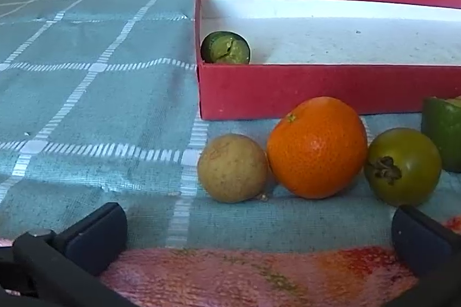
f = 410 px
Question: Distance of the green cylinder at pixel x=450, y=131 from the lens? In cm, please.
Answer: 18.2 cm

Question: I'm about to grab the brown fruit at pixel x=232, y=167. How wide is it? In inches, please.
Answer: 1.1 in

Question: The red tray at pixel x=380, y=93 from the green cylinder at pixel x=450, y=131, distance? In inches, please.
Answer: 2.1 in

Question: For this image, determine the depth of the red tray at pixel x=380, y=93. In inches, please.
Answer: 8.8 in

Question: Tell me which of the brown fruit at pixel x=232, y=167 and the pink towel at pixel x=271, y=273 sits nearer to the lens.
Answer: the pink towel

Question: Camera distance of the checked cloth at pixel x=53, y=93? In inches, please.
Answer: 9.7 in

